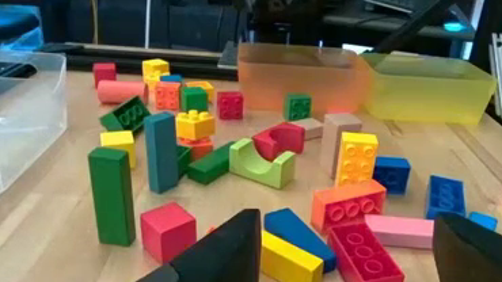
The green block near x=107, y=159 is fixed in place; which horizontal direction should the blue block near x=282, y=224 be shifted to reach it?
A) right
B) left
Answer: B
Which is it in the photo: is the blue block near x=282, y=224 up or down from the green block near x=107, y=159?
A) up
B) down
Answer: B
